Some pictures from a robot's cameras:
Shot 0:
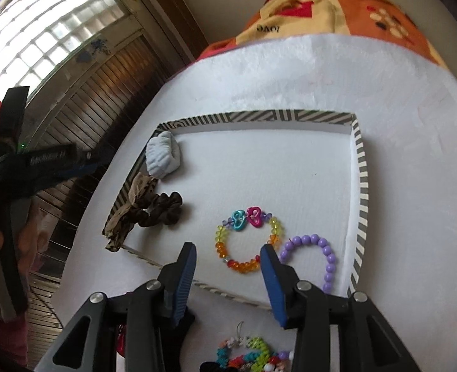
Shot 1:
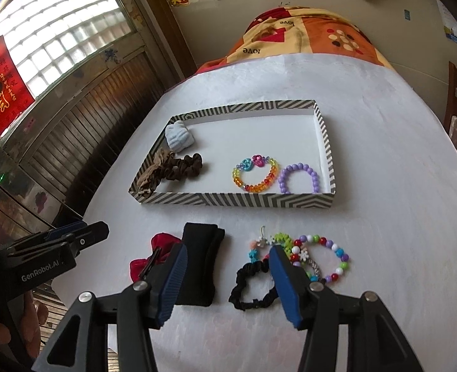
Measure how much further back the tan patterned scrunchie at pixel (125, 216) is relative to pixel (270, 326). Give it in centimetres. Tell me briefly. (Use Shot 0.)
Roughly 8.9 centimeters farther from the camera.
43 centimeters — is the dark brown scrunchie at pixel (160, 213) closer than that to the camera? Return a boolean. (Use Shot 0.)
true
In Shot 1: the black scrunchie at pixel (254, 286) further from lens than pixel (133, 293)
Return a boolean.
true
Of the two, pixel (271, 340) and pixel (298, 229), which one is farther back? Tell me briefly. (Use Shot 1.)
Pixel (298, 229) is more distant.
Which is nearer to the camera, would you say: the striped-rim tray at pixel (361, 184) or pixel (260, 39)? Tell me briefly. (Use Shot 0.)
It's the striped-rim tray at pixel (361, 184).
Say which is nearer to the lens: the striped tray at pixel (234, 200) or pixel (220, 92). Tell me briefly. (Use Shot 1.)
The striped tray at pixel (234, 200) is nearer.
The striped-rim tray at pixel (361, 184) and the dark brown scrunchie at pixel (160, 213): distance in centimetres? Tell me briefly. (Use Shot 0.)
Best guess: 24.2 centimeters.
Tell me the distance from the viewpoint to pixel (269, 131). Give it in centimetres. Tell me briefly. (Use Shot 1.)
Close to 35.9 centimeters.
